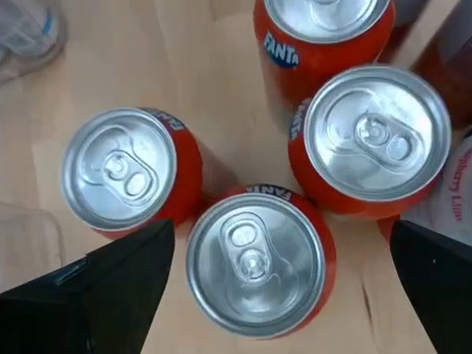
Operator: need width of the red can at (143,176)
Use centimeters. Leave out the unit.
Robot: 6.1
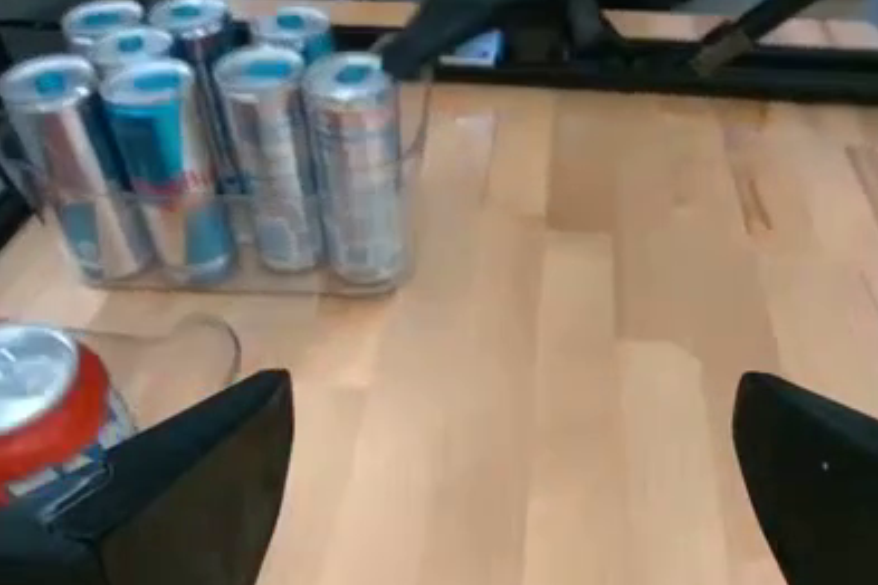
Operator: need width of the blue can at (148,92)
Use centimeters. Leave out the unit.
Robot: 4.8
